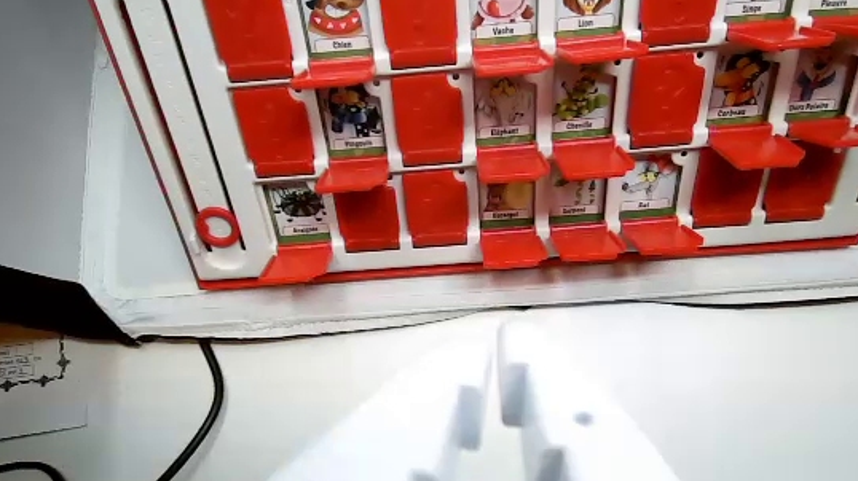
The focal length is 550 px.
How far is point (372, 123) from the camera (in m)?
0.235
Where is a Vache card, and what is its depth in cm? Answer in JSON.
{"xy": [501, 0], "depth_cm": 20.9}
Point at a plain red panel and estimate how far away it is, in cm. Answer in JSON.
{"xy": [417, 8], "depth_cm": 20.5}
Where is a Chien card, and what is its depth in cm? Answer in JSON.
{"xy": [337, 8], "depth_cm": 21.0}
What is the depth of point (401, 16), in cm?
20.6
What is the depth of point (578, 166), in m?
0.219
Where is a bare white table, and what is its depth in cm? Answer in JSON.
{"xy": [815, 398], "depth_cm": 26.1}
